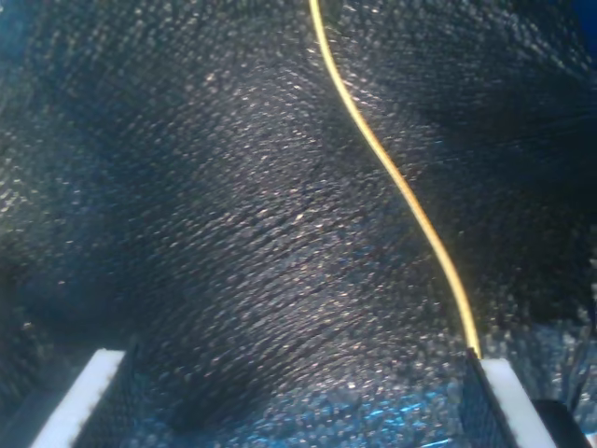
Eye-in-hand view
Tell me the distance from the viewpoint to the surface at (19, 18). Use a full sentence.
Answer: From the viewpoint of this photo, the surface at (19, 18) is 50.2cm away.
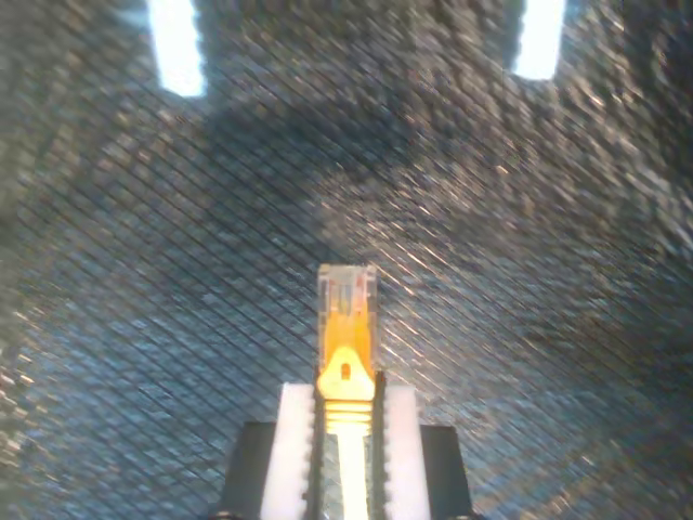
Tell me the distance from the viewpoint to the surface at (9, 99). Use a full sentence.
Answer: From the viewpoint of this photo, the surface at (9, 99) is 38.8cm away.
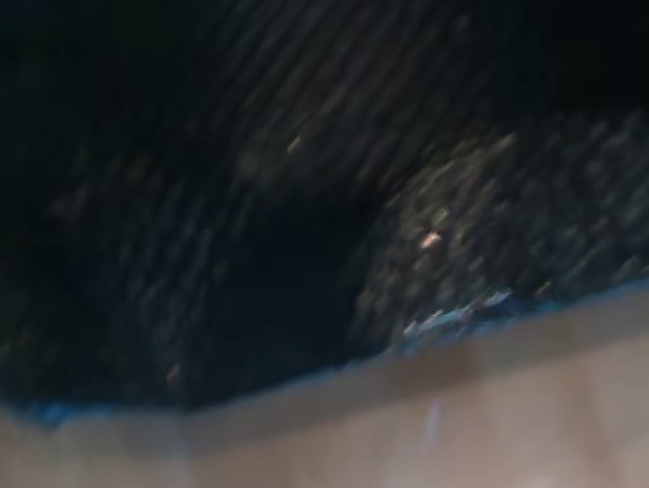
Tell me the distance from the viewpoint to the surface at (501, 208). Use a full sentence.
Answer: From the viewpoint of this photo, the surface at (501, 208) is 43.9cm away.
